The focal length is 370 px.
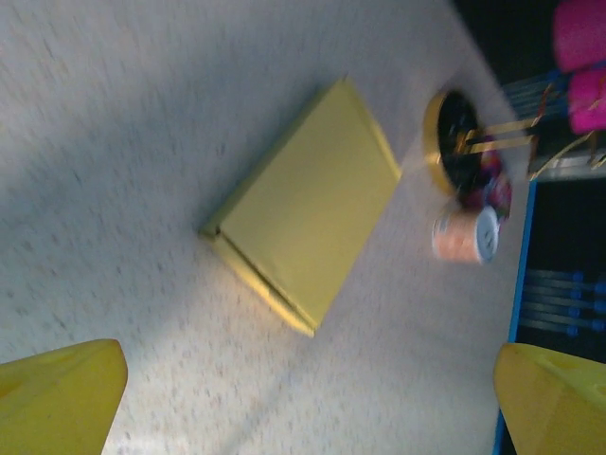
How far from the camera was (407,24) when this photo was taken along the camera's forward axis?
479 millimetres

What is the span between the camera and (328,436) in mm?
382

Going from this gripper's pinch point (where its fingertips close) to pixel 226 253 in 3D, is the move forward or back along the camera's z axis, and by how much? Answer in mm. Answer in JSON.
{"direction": "forward", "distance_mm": 178}

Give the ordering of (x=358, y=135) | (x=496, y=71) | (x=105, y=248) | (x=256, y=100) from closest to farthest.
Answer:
(x=105, y=248)
(x=256, y=100)
(x=358, y=135)
(x=496, y=71)

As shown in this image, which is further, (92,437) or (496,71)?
(496,71)

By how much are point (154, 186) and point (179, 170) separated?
2.2 centimetres

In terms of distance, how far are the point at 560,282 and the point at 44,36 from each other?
3.011 feet

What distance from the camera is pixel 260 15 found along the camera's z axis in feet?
1.053

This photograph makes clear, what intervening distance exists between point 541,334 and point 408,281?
0.474 metres

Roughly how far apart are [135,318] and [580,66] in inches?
22.41

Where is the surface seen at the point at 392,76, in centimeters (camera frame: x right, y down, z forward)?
(11.1, -18.7, 45.6)

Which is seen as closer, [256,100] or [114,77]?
[114,77]

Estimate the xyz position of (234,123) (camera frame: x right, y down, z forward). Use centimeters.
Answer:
(-5.7, -8.5, 30.4)

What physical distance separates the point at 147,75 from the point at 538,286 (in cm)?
85.3

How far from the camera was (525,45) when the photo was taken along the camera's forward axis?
598 millimetres

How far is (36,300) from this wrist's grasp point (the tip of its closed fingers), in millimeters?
199

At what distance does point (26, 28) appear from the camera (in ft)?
0.690

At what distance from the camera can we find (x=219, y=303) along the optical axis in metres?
0.296

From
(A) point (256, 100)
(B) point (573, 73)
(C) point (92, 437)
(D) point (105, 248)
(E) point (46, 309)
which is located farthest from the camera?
(B) point (573, 73)

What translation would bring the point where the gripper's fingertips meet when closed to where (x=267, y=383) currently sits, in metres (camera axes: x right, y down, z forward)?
(-0.033, 0.105, 0.235)

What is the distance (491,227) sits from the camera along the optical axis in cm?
51.5

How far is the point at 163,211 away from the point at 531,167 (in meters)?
0.849

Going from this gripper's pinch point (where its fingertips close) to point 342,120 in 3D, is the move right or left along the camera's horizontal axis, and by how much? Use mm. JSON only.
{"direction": "right", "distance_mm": 36}

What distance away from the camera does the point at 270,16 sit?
32.7 centimetres

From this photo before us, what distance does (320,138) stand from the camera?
0.328m

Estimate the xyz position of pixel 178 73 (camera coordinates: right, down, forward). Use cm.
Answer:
(-9.2, -11.4, 27.1)

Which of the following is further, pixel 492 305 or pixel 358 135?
pixel 492 305
